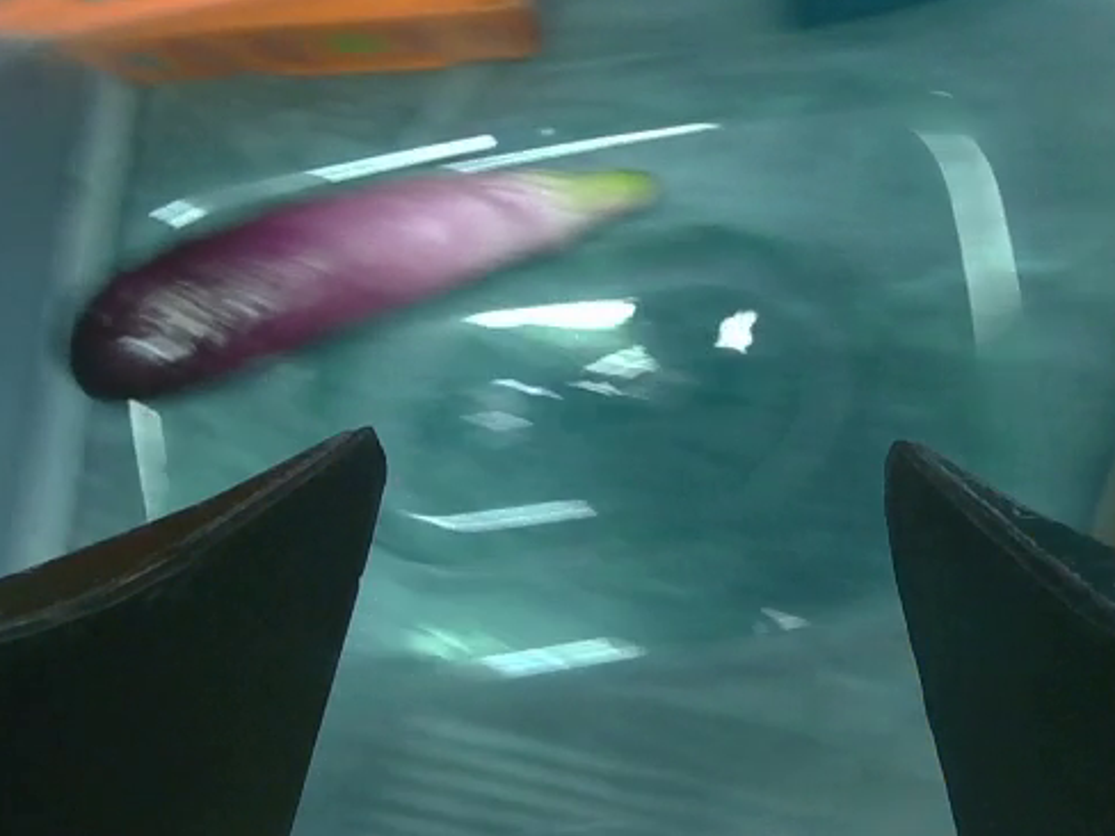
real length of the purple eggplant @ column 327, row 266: 14.5 cm.
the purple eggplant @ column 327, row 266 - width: 3.8 cm.
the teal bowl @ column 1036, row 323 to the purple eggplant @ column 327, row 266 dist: 22.1 cm.
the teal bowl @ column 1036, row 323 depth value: 29.1 cm.
